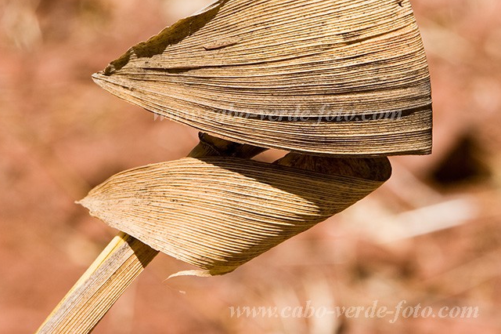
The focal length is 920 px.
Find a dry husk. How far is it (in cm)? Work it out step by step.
Location: (295, 60)
Edges: (95, 77), (422, 49)
Apparent span = √((422 − 95)² + (77 − 49)²) = 328 px
Real span ≈ 8.0 cm
Distance = focal length × real span / apparent span = 920 × 8.0 / 328 = 22.4 cm
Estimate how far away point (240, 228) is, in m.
0.23
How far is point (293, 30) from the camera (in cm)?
22.2
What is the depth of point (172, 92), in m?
0.23
